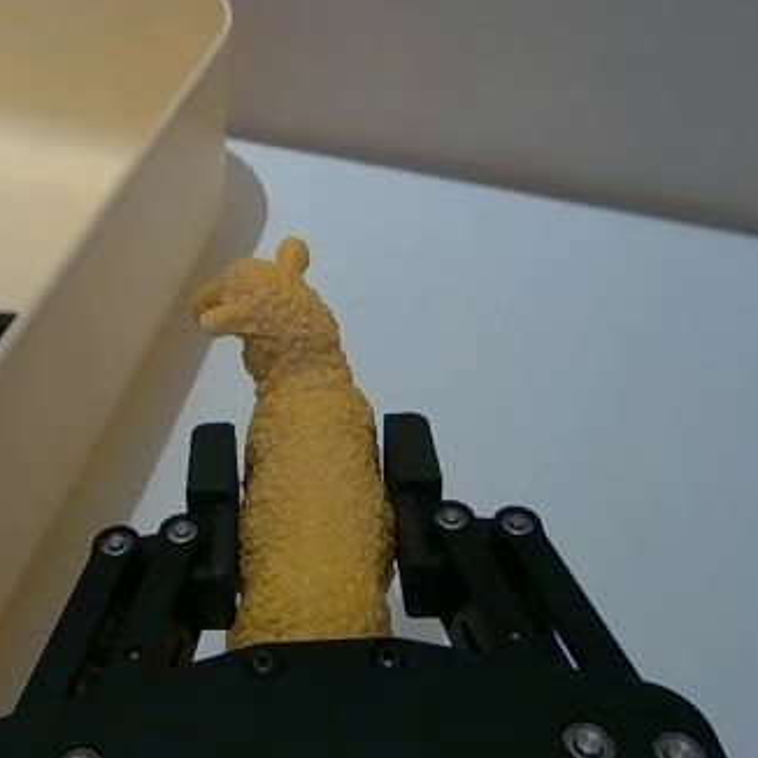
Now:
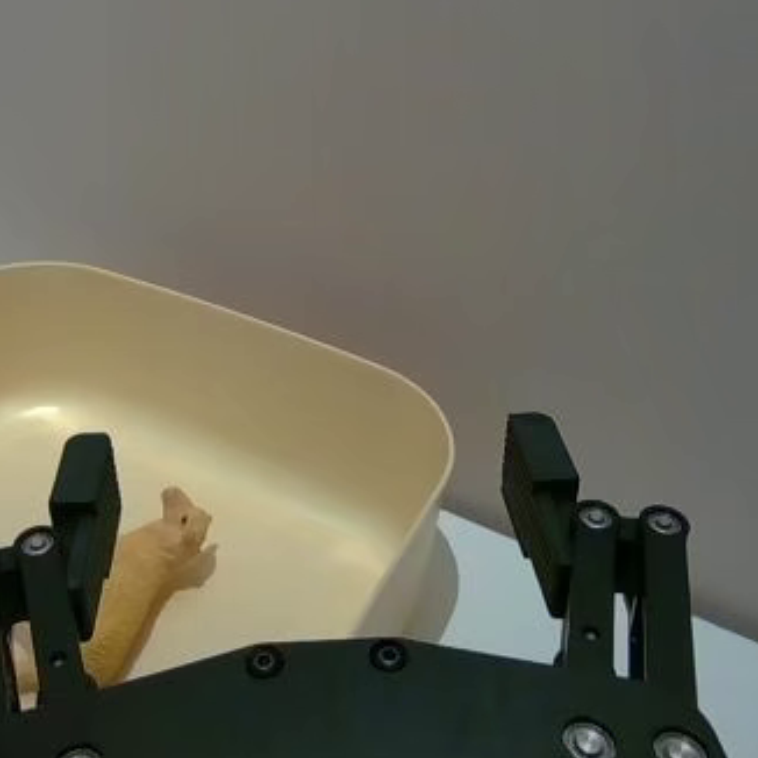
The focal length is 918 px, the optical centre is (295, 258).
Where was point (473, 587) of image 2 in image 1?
[282, 206]
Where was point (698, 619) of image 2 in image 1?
[521, 201]
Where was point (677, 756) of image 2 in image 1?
on the gripper
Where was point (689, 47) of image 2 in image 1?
out of view
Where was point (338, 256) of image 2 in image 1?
out of view
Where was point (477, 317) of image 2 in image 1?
out of view
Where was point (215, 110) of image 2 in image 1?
out of view
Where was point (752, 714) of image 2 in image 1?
[581, 271]
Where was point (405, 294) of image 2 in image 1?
out of view
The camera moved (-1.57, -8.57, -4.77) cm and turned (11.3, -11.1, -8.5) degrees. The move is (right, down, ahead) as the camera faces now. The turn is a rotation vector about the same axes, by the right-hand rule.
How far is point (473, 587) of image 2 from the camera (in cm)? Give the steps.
Same point in image 1: (282, 206)
Lens distortion: small
Corrected for the turn = (282, 206) rotated by (-11.3, 11.1, 8.5) degrees = (457, 401)
Disparity in y = 401 - 587 = -186 px
Pixels from centre = 401 - 258 = 143 px
Depth = (focal length × move down - pixels from centre × move ahead) / disparity = (918 × (-8.57) - 143 × (-4.77)) / (-186) = (-7867.26 - (-682.11)) / (-186) = -7185.15 / (-186) = 38.6 cm
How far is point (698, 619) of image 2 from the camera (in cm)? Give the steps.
Same point in image 1: (521, 201)
Lens distortion: small
Corrected for the turn = (521, 201) rotated by (-11.3, 11.1, 8.5) degrees = (718, 436)
Disparity in y = 436 - 619 = -183 px
Pixels from centre = 436 - 258 = 178 px
Depth = (focal length × move down - pixels from centre × move ahead) / disparity = (918 × (-8.57) - 178 × (-4.77)) / (-183) = (-7867.26 - (-849.06)) / (-183) = -7018.2 / (-183) = 38.4 cm
